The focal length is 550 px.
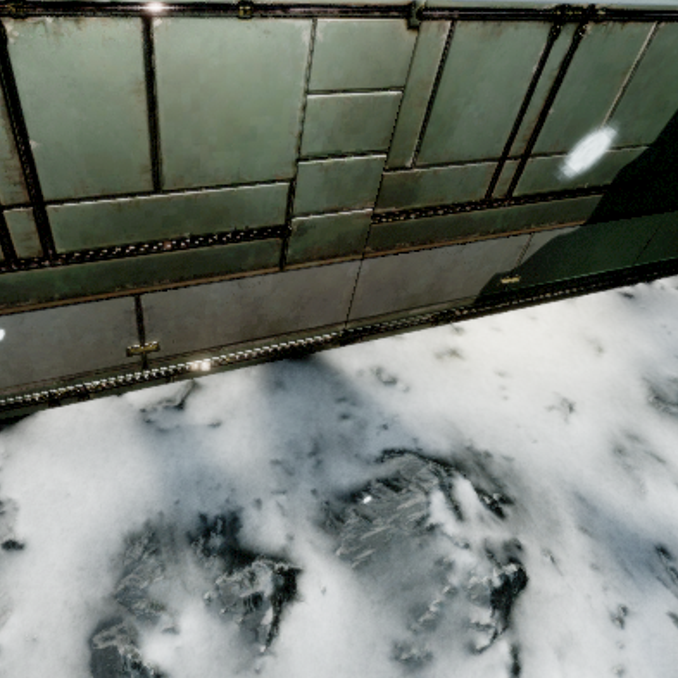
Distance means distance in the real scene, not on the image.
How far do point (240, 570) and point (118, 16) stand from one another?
125 inches

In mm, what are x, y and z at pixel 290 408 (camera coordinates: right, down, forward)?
(-429, 593, 4697)

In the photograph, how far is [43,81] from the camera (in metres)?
2.66

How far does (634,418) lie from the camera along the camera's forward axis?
536cm

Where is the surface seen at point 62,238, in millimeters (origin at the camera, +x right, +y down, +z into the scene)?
(-1712, -617, 3278)

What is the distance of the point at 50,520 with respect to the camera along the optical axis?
3716 mm

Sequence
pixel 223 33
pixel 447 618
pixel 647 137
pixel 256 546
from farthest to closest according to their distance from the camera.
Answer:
pixel 647 137, pixel 256 546, pixel 447 618, pixel 223 33

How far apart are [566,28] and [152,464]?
422cm

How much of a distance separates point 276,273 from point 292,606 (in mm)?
2337

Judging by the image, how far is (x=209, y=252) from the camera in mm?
3840

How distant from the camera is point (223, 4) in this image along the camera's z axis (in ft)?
9.19

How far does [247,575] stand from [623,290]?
5.53m

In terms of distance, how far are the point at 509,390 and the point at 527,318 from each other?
3.80 feet

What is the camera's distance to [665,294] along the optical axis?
690 cm

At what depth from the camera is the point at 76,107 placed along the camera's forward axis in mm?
2813

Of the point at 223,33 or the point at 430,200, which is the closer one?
the point at 223,33

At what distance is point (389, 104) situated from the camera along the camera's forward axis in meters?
3.65

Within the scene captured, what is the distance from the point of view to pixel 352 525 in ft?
12.4

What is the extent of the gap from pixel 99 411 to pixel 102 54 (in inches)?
105

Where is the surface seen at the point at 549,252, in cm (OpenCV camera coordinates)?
(204, -84, 565)

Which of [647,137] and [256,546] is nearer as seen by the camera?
[256,546]

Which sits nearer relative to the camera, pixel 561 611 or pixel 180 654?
pixel 180 654

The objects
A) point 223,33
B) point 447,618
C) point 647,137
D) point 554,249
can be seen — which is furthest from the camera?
point 554,249
